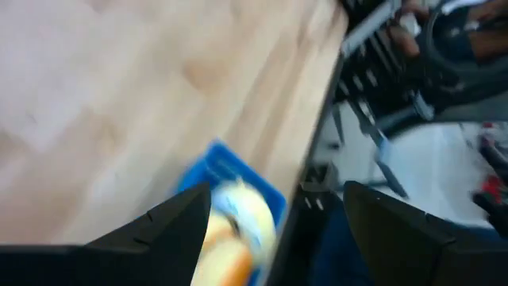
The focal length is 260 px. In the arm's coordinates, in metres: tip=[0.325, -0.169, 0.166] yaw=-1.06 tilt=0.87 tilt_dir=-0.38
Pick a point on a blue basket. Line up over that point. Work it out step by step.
Blue basket: at (219, 167)
Spot straight below the gripper: (138, 187)
Error right in the image ≈ 0.062 m
Error up in the image ≈ 0.019 m
Image right, in the arm's axes = (cos(yaw), sin(yaw)) = (cos(-1.06), sin(-1.06)) = (0.489, -0.872)
Image up, in the arm's axes = (-sin(yaw), cos(yaw)) = (0.872, 0.489)
Move = error right · image right + error up · image up = 0.062 · (0.489, -0.872) + 0.019 · (0.872, 0.489) = (0.047, -0.045) m
Target = tip + move = (0.325, -0.169) + (0.047, -0.045) = (0.372, -0.214) m
Distance to move = √(0.047² + (-0.045)²) = 0.065 m
Lined up to begin with (within 0.02 m)? 0.065 ≥ 0.02, so no
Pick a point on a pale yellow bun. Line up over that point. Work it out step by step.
Pale yellow bun: at (225, 263)
Spot straight below the gripper: (138, 187)
Error right in the image ≈ 0.038 m
Error up in the image ≈ -0.057 m
Image right, in the arm's axes = (cos(yaw), sin(yaw)) = (cos(-1.06), sin(-1.06)) = (0.489, -0.872)
Image up, in the arm's axes = (-sin(yaw), cos(yaw)) = (0.872, 0.489)
Move = error right · image right + error up · image up = 0.038 · (0.489, -0.872) + (-0.057) · (0.872, 0.489) = (-0.031, -0.061) m
Target = tip + move = (0.325, -0.169) + (-0.031, -0.061) = (0.294, -0.230) m
Distance to move = √((-0.031)² + (-0.061)²) = 0.068 m
Lined up to begin with (within 0.02 m)? 0.068 ≥ 0.02, so no
